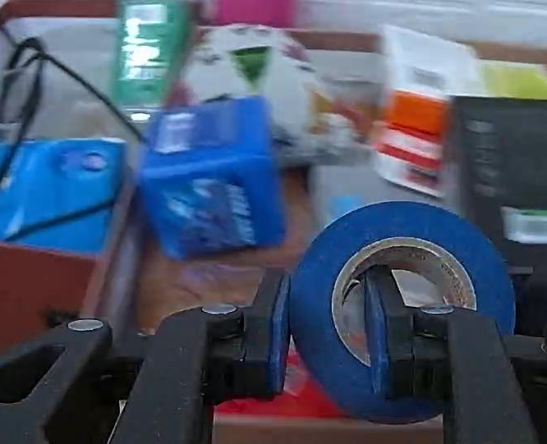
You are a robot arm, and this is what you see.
### Can you see whether the blue tape roll seen at [471, 262] or the blue packet seen at [213, 176] is farther from the camera?
The blue packet

### From the camera's point of view, how much farther is the black box seen at [545, 171] than the point at [379, 273] in cm?
10.9 cm

### I want to know how far the point at [399, 41] is from the camera. Report lengths in cm.
38.2 cm

### If I'm looking through this camera, how far away is the point at [199, 33] in cm?
41.6 cm

### Give the depth of the point at [456, 6] relative to the camera. Report lengths in cm.
48.3 cm

### From the camera, how far is the point at [175, 178] in cm?
25.7 cm

